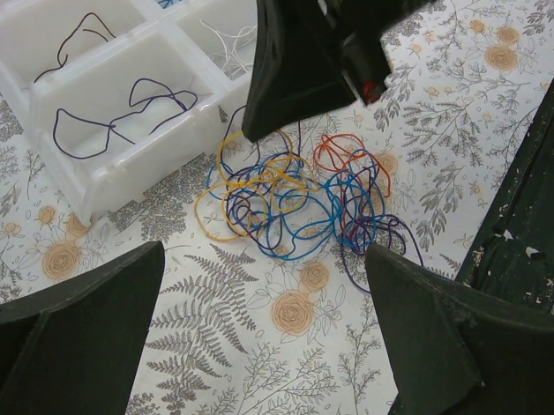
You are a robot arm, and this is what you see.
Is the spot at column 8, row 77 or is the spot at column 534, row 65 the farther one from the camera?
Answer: the spot at column 534, row 65
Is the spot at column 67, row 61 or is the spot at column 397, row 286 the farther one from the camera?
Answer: the spot at column 67, row 61
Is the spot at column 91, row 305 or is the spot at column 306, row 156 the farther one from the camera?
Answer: the spot at column 306, row 156
